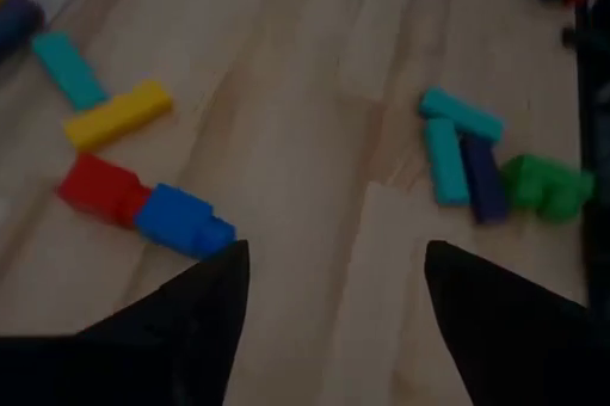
In the camera image, which one lacks the other on its left side: the chunky green block at column 549, row 189 or the cyan block at column 56, row 51?
A) the chunky green block
B) the cyan block
B

When swapping the red block at column 98, row 185 and the chunky green block at column 549, row 189, which object travels toward the left of the frame: the chunky green block at column 549, row 189 or the red block at column 98, row 185?
A) the red block
B) the chunky green block
B

If I flick the yellow block at column 111, row 120 sideways toward whichever left-or-right border of the image is farthest, does it go right or left?
A) left
B) right
B

With the camera turning rightward, would whatever is at the centre of the current view leave the shot earlier or later than the yellow block at column 111, row 120?
A) later
B) earlier
A

